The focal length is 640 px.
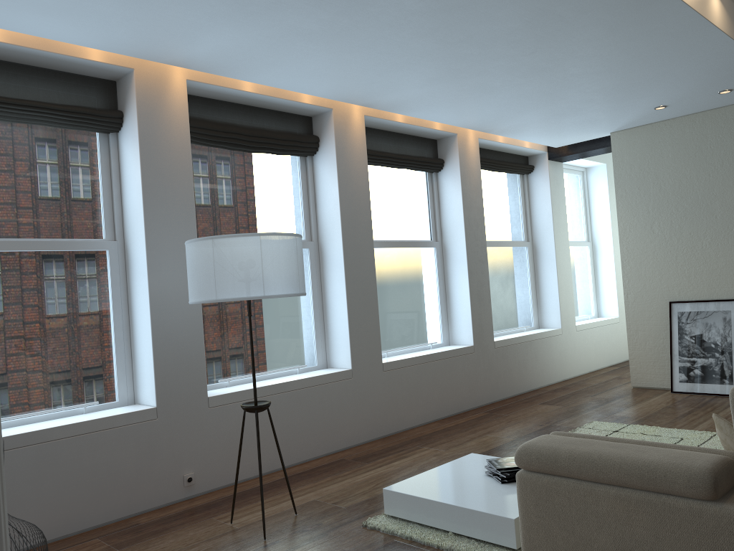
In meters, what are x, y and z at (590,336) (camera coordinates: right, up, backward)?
(3.13, -0.86, -8.89)

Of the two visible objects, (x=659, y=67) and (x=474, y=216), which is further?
(x=474, y=216)

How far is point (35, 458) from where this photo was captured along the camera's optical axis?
3.77 meters

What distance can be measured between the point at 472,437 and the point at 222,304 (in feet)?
8.07

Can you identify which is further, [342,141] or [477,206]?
[477,206]

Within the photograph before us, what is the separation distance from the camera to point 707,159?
675 centimetres

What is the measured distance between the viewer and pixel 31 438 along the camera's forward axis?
3.77 m

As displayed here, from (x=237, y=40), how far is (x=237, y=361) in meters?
2.49

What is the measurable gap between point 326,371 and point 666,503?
366cm

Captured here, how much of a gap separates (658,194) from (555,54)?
316cm

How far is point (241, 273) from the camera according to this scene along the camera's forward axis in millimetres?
3506

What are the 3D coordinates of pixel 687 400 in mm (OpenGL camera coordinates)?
(3259, -1274, -6474)

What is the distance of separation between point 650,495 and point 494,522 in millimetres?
1175

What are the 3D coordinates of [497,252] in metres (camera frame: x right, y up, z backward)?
(1.64, 0.28, -7.98)

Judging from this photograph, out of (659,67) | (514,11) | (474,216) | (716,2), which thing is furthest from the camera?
(474,216)

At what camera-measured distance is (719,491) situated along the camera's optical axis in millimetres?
2072

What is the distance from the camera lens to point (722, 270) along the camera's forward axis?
6691 millimetres

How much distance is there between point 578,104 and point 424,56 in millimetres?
2278

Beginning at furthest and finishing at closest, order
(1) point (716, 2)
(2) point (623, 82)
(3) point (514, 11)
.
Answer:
(2) point (623, 82) > (1) point (716, 2) > (3) point (514, 11)

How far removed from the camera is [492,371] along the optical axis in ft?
23.5

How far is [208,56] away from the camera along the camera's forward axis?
4.24 meters

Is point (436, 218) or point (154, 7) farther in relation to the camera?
point (436, 218)

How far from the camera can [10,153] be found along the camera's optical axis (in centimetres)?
413
